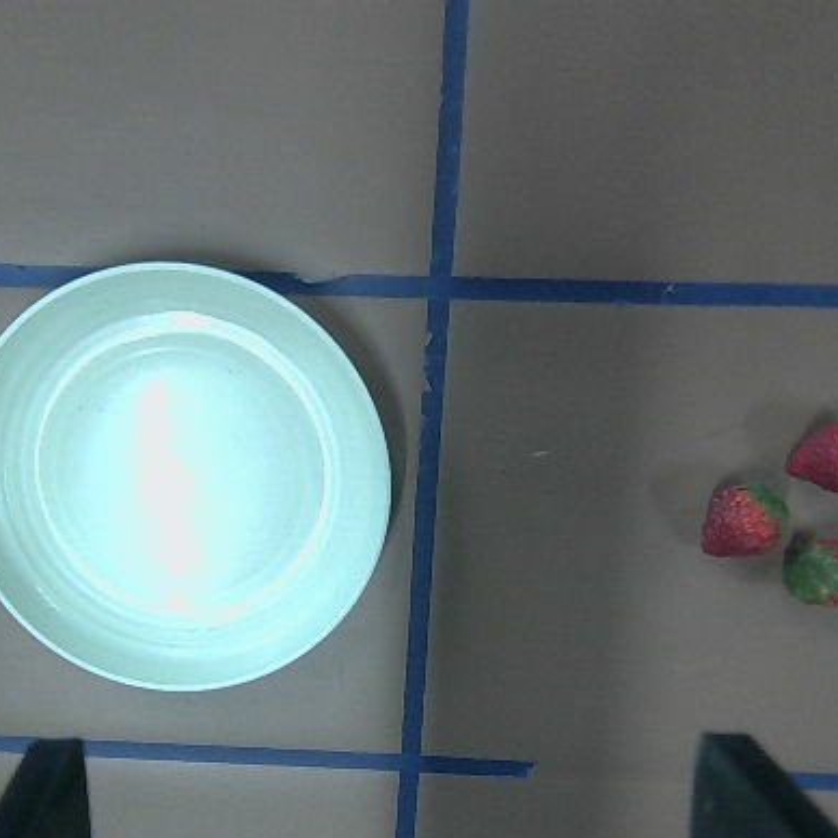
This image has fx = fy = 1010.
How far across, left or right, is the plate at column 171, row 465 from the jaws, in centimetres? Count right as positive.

-8.5

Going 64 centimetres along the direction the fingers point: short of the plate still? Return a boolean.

False

